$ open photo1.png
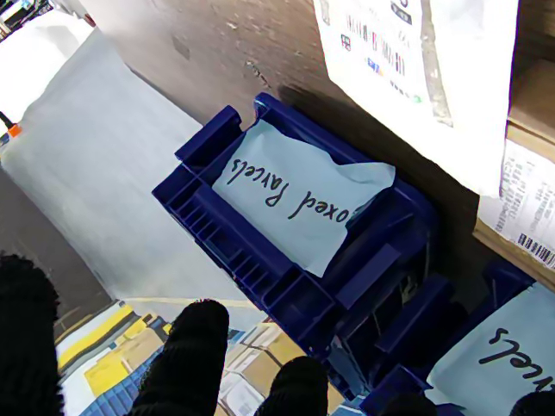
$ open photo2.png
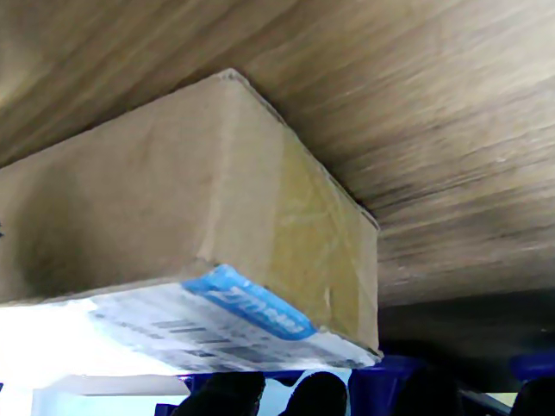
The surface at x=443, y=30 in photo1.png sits 159 mm from the camera.
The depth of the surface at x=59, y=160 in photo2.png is 114 mm.
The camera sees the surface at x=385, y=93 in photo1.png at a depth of 230 mm.
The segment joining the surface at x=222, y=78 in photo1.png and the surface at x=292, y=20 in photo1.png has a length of 229 mm.
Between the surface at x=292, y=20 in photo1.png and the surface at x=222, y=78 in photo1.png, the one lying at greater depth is the surface at x=222, y=78 in photo1.png.
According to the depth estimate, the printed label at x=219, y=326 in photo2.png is 97 mm from the camera.
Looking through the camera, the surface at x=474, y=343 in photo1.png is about 279 mm away.
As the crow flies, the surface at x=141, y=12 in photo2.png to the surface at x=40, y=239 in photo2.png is 55 mm.
